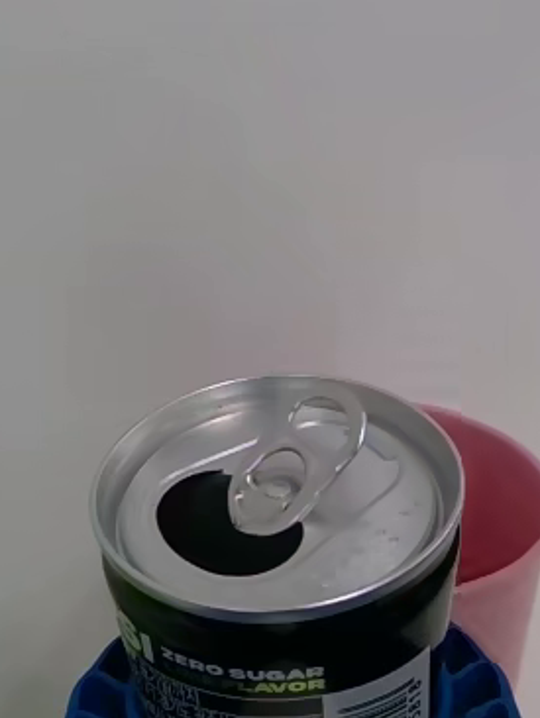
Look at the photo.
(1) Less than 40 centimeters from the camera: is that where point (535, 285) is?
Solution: No
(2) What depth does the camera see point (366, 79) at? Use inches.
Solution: Approx. 15 inches
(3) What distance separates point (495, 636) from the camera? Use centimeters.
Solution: Approx. 33 centimeters
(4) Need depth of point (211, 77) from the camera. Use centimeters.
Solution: Approx. 33 centimeters
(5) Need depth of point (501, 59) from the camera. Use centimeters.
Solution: Approx. 45 centimeters
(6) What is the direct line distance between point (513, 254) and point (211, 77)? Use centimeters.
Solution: Approx. 27 centimeters
